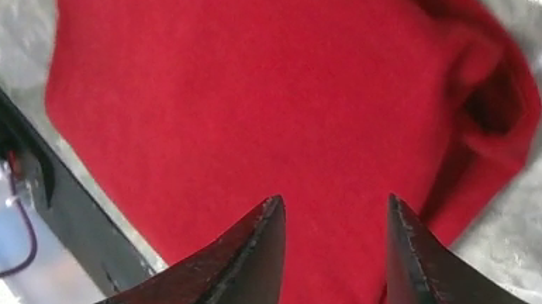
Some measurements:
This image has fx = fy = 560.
How far are you from the red cloth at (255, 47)? Measure from the fingertips. [m]

0.089

